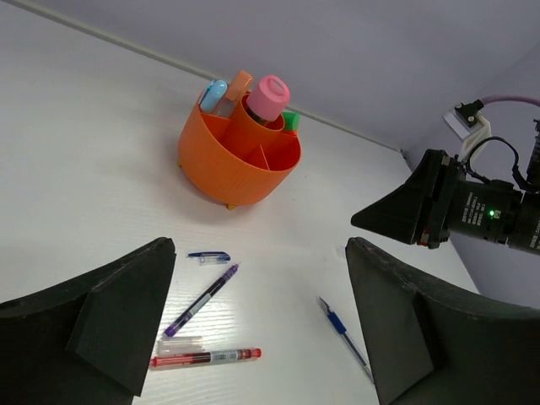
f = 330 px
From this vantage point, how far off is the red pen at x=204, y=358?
12.2 inches
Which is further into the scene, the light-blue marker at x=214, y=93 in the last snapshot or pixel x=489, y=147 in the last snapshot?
Pixel x=489, y=147 in the last snapshot
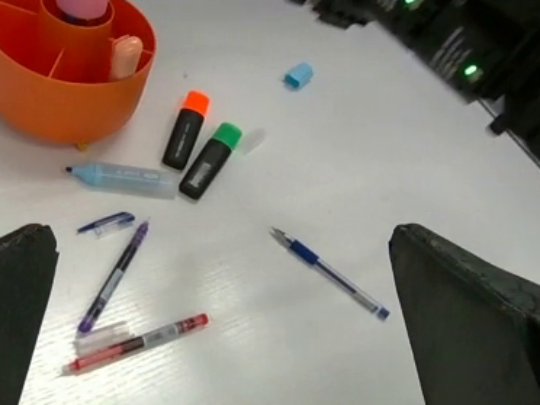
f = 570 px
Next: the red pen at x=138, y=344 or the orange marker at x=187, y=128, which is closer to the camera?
The red pen
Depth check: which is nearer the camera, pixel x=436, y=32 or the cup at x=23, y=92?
Pixel x=436, y=32
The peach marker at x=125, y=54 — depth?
19.0 inches
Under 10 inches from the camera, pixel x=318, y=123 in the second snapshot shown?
No
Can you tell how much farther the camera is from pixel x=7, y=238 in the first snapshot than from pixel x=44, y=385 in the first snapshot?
8.4 inches
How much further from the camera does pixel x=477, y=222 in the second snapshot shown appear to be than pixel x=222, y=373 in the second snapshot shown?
9.4 inches
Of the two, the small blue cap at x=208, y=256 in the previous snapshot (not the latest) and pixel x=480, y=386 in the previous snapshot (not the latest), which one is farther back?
The small blue cap at x=208, y=256 in the previous snapshot (not the latest)
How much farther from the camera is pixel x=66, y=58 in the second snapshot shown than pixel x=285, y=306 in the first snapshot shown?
2.4 inches
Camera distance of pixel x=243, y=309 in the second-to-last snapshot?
14.6 inches
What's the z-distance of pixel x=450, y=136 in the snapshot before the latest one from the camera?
34.2 inches
